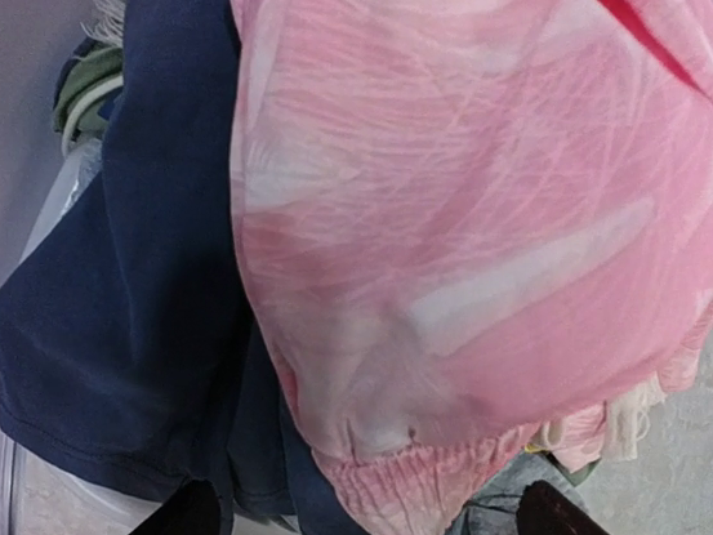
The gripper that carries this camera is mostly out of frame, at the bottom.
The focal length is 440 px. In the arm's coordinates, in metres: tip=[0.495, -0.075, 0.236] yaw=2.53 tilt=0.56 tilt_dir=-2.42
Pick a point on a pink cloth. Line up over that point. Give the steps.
Pink cloth: at (491, 173)
Spot straight below the gripper: (368, 509)
Gap right in the picture: about 0.018 m
Gap up in the picture: about 0.070 m
Picture right, in the arm's axes = (cos(yaw), sin(yaw)) = (cos(2.53), sin(2.53)) = (-0.819, 0.574)
Picture up, in the arm's axes = (-sin(yaw), cos(yaw)) = (-0.574, -0.819)
Move = gap right * picture right + gap up * picture up = 0.018 * (-0.819, 0.574) + 0.070 * (-0.574, -0.819) = (-0.055, -0.047) m
Target = tip + move = (0.495, -0.075) + (-0.055, -0.047) = (0.440, -0.122) m
Distance to move = sqrt((-0.055)^2 + (-0.047)^2) = 0.072 m
Lined up to begin with (within 0.02 m)? 0.072 >= 0.02, so no
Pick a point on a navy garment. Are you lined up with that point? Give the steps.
Navy garment: at (121, 320)
Spot straight below the gripper: (368, 509)
Gap right in the picture: about -0.071 m
Gap up in the picture: about 0.044 m
Picture right, in the arm's axes = (cos(yaw), sin(yaw)) = (cos(2.53), sin(2.53)) = (-0.819, 0.574)
Picture up, in the arm's axes = (-sin(yaw), cos(yaw)) = (-0.574, -0.819)
Move = gap right * picture right + gap up * picture up = -0.071 * (-0.819, 0.574) + 0.044 * (-0.574, -0.819) = (0.033, -0.077) m
Target = tip + move = (0.495, -0.075) + (0.033, -0.077) = (0.528, -0.152) m
Distance to move = sqrt(0.033^2 + (-0.077)^2) = 0.084 m
Lined up (within 0.02 m)? 0.084 >= 0.02, so no
